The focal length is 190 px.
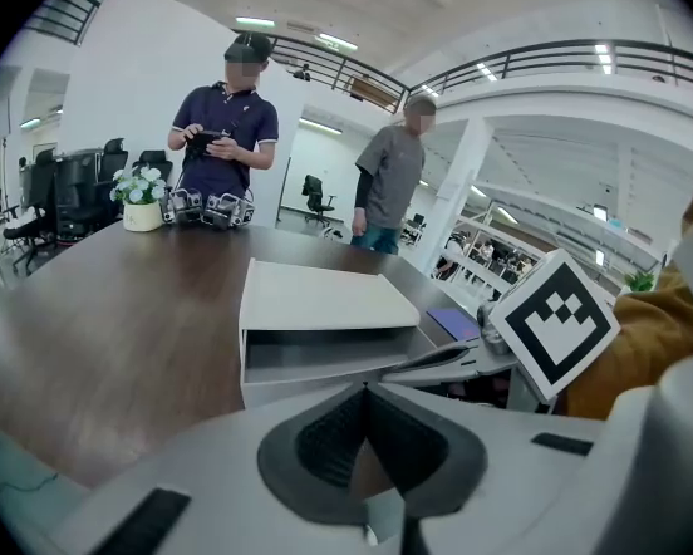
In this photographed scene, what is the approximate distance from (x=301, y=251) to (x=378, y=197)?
0.731 meters

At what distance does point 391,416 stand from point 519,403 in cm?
8.7

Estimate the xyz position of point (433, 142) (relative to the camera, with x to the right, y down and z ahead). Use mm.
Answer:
(1762, -2865, 3288)

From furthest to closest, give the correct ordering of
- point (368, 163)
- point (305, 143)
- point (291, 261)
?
point (305, 143), point (368, 163), point (291, 261)

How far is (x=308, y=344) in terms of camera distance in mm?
260

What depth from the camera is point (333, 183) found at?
484.1cm

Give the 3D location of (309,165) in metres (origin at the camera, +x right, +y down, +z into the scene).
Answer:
(-0.972, -2.895, 4.506)

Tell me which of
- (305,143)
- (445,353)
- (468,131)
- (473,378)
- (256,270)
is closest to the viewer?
(473,378)

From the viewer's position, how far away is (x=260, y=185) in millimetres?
2239

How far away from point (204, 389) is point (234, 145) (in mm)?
869

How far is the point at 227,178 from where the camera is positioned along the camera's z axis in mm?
733

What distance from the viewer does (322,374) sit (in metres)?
0.221

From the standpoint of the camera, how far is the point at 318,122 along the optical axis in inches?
153.84

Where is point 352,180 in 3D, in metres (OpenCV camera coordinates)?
(0.129, -2.665, 4.898)

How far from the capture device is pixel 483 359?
109 mm

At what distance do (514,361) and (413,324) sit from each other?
0.187 m

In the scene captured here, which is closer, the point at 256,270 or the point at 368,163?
the point at 256,270

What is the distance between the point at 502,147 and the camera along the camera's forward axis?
2.270 meters

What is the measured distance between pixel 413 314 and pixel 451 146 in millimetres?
4424

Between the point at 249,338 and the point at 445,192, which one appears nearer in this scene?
the point at 249,338

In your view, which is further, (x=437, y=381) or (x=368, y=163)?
(x=368, y=163)

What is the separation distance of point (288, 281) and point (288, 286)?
14 mm

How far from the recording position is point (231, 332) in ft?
0.801
